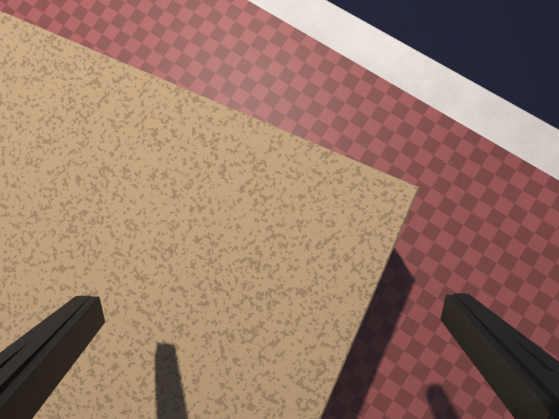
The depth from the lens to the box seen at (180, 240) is 12 cm.
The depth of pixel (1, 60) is 13 cm.
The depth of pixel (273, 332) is 11 cm.
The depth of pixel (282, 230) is 12 cm.
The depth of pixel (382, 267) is 11 cm.
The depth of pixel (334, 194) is 12 cm.
